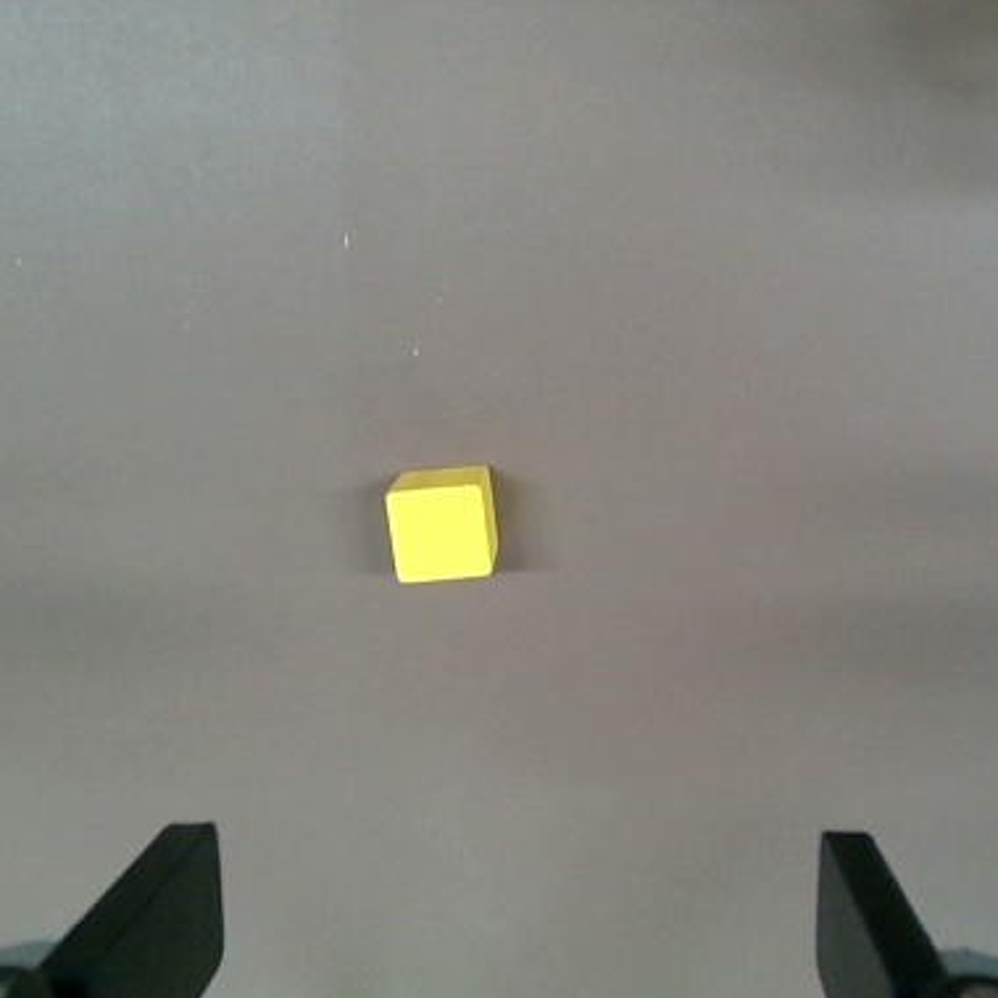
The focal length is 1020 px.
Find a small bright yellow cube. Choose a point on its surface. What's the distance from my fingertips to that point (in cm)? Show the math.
Where the fingertips would meet: at (529, 857), depth ≈ 16.4 cm
Small bright yellow cube: at (441, 509), depth ≈ 51.8 cm
Ahead = object depth - fingertip depth = 51.8 - 16.4 = 35.4 cm
Right of the fingertips ≈ -6.8 cm
Down from the fingertips ≈ -4.8 cm
Distance = √(ahead² + right² + down²) = √(35.4² + (-6.8)² + (-4.8)²) = 36.4 cm
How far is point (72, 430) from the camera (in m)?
0.558
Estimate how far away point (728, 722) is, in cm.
60.8
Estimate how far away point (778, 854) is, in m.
0.631
